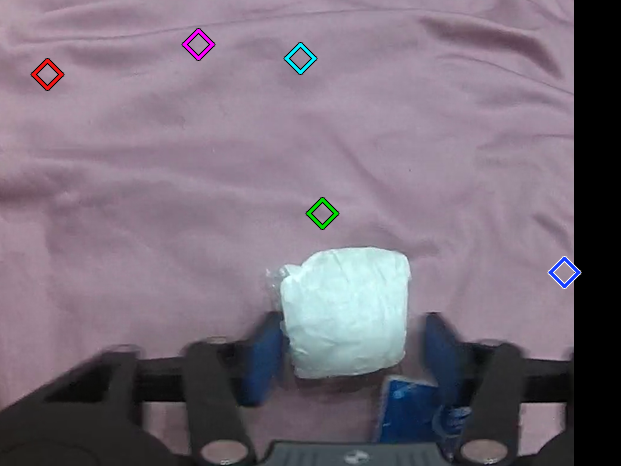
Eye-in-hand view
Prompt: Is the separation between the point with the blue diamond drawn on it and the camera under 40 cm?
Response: Yes

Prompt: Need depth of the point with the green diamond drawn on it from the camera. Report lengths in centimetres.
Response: About 18.4 cm

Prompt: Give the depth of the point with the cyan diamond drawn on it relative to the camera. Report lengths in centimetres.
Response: About 21.4 cm

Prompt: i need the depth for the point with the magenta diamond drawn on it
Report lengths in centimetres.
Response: About 21.1 cm

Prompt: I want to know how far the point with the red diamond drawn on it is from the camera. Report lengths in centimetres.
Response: About 20.1 cm

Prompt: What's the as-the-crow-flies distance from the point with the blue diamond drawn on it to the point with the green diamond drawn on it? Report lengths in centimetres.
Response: About 11.8 cm

